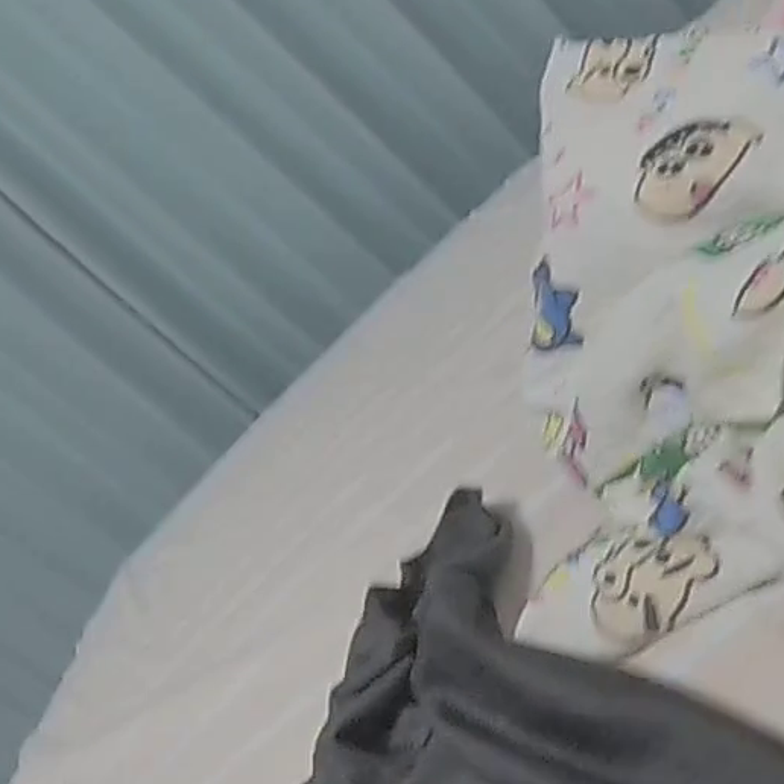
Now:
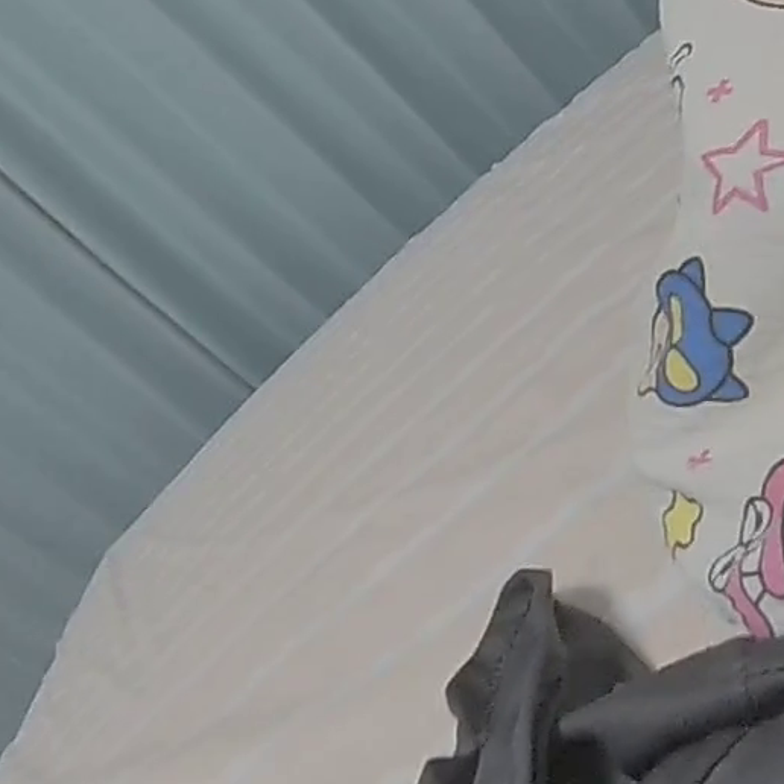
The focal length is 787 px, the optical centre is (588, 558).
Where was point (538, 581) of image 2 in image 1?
[472, 496]
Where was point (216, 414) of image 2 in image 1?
[221, 440]
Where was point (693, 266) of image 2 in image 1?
[544, 264]
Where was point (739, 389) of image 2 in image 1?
[576, 338]
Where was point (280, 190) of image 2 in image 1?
[280, 235]
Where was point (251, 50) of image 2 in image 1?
[253, 108]
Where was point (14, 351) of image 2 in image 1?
[34, 382]
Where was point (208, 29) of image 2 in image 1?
[215, 89]
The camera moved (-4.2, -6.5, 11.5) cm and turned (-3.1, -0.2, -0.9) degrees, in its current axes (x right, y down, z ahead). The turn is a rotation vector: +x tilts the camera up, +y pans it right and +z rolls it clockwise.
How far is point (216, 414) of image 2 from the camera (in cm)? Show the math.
In image 1: (221, 440)
Lens distortion: too large to triangulate
Estimated depth ≈ 146.6 cm
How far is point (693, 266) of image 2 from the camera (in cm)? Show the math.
In image 1: (544, 264)
Lens distortion: too large to triangulate
Estimated depth ≈ 19.4 cm
